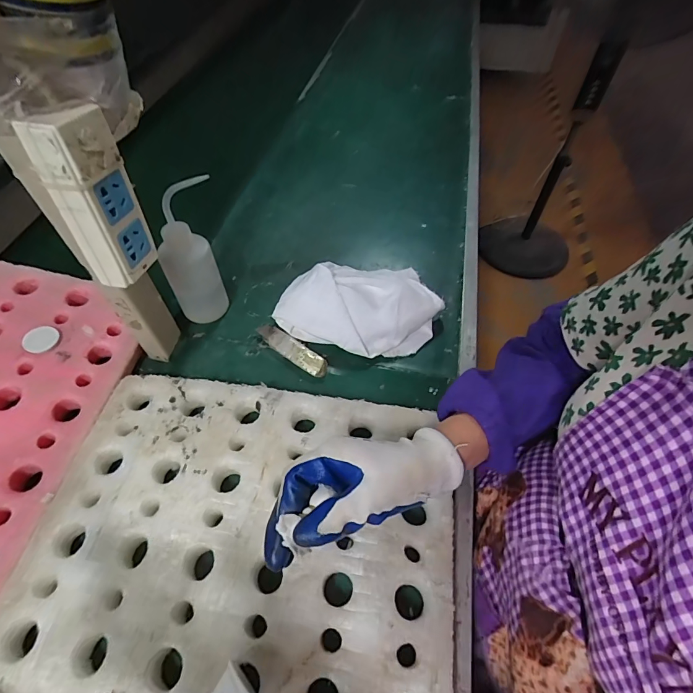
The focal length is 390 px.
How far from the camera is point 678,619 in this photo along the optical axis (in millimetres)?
188

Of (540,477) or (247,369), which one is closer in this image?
(540,477)

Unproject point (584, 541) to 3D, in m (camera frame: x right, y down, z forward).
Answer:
(0.157, 0.129, 0.256)

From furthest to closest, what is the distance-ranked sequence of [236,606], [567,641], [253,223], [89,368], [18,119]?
[253,223] → [89,368] → [236,606] → [567,641] → [18,119]

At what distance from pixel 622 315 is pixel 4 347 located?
1.988ft

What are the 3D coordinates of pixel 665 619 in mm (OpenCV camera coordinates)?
(159, 136, 193)

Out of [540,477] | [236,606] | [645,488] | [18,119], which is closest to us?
[645,488]

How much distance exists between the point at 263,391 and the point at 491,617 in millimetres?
303

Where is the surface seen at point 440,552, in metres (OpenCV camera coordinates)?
(0.081, 0.177, 0.332)

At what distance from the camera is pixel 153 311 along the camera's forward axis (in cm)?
43.5

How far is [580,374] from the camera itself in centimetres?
33.9

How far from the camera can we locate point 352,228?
0.664m

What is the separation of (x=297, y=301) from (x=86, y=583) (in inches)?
13.66

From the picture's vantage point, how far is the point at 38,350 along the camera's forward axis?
1.421 ft

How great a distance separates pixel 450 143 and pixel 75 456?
1002 mm

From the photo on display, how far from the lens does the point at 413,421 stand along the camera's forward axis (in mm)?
406

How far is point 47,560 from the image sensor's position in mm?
333

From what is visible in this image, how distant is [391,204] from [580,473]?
551 mm

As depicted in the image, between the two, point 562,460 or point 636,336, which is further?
point 562,460

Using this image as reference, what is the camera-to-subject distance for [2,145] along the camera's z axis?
0.273 meters

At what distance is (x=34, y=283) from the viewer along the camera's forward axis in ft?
1.595

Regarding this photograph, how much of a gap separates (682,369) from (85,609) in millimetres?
459

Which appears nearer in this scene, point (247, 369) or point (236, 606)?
point (236, 606)
